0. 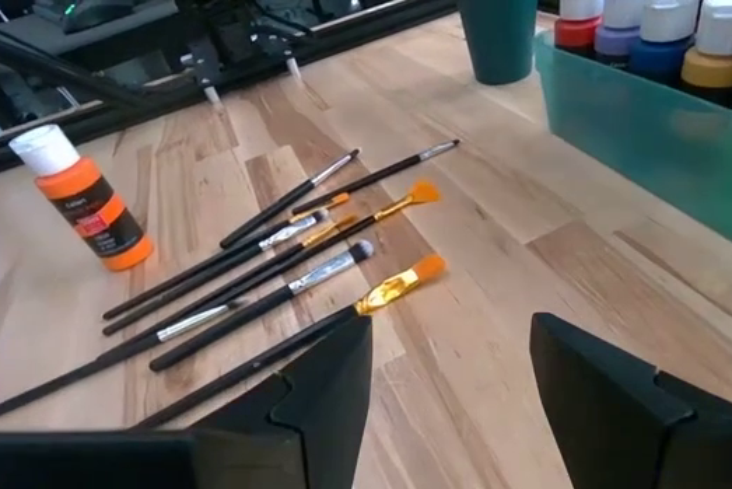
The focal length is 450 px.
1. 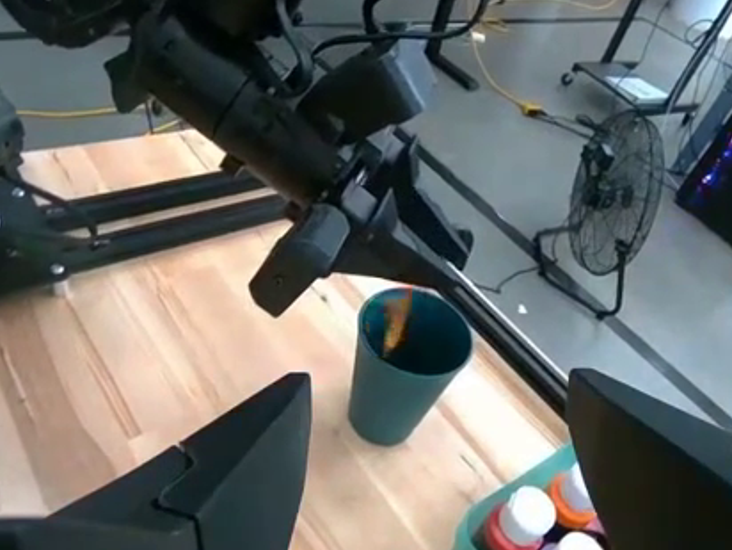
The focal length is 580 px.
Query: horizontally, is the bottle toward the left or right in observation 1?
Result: right
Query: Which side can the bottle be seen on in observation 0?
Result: left
